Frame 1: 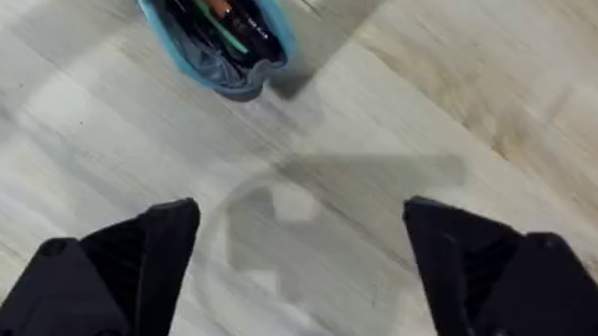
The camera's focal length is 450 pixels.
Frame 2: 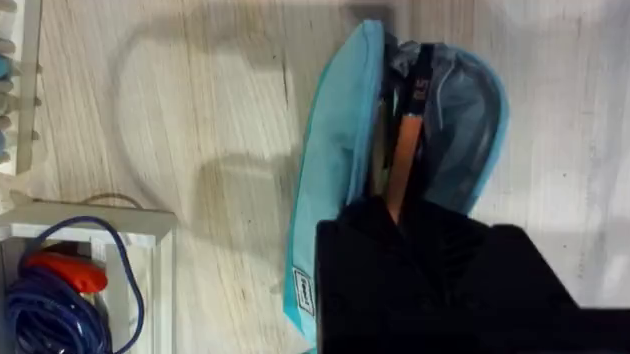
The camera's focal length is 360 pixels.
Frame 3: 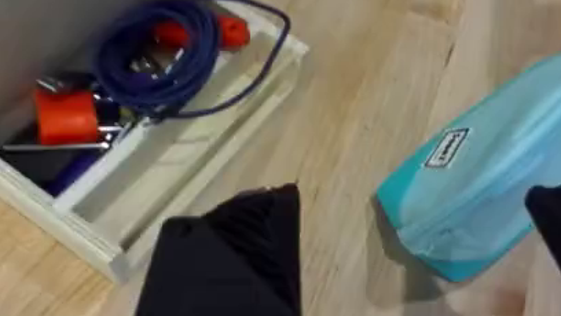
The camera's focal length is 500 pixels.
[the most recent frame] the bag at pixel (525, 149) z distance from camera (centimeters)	23.9
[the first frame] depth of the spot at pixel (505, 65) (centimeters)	41.6
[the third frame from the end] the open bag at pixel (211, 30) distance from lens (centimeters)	37.2
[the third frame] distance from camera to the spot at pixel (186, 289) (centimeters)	11.7
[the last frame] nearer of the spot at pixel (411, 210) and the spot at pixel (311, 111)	spot at pixel (411, 210)
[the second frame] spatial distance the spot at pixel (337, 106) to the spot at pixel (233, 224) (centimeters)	13.5
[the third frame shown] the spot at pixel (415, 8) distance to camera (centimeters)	42.4
